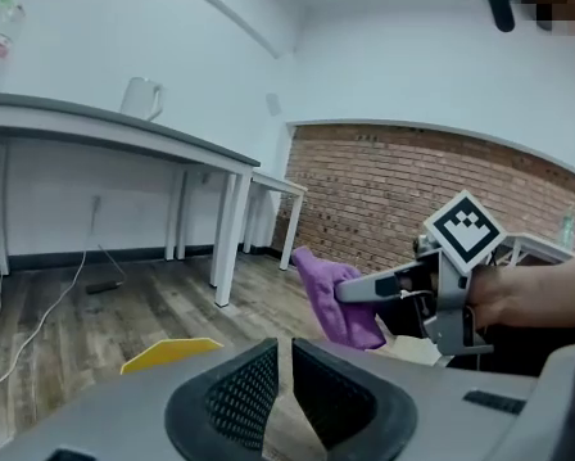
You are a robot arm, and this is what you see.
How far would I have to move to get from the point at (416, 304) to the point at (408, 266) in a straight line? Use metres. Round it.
0.07 m
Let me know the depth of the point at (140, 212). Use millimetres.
1113 mm
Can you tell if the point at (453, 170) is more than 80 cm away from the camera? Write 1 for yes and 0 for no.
1
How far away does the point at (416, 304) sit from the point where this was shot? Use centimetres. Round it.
20 cm
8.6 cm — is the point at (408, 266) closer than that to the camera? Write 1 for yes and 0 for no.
0
